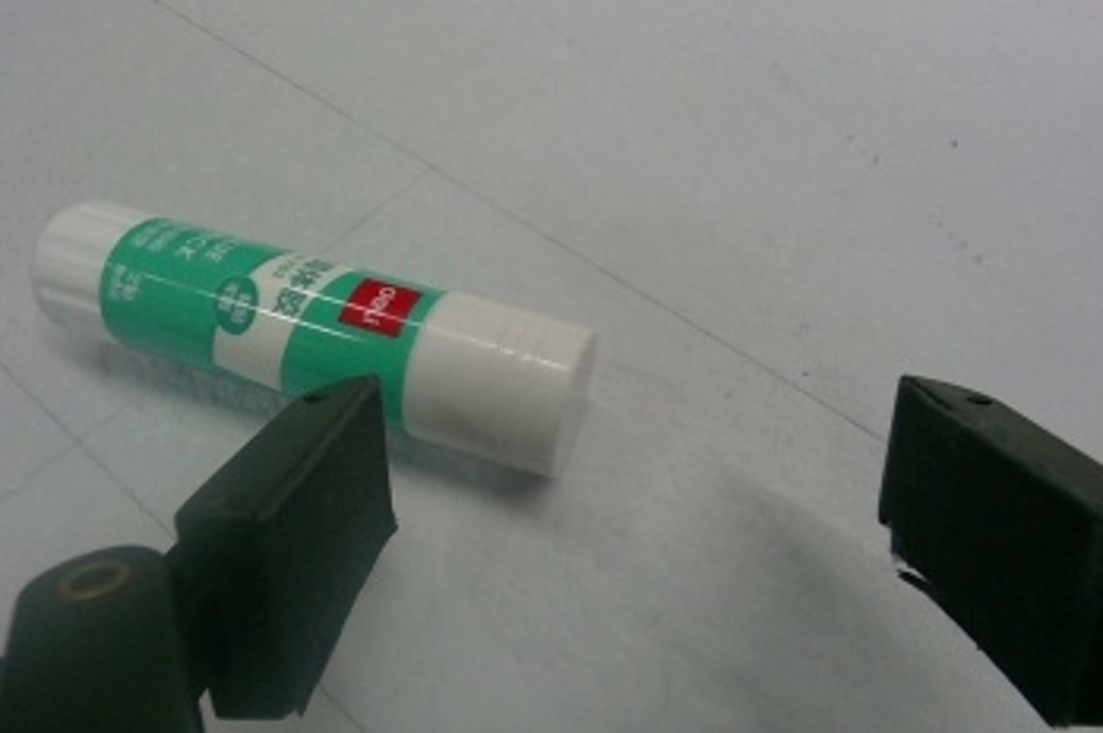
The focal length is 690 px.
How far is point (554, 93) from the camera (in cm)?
17.8
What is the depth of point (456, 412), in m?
0.109
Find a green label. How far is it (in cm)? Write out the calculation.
Pixel: (257, 311)
Edge pixels: (247, 376), (280, 251)
Span in pixels = √((280 − 247)² + (376 − 251)²) = 129 px
Real span ≈ 2.2 cm
Distance from the camera = focal length × real span / span in pixels = 690 × 2.2 / 129 = 11.8 cm
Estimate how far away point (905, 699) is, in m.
0.108
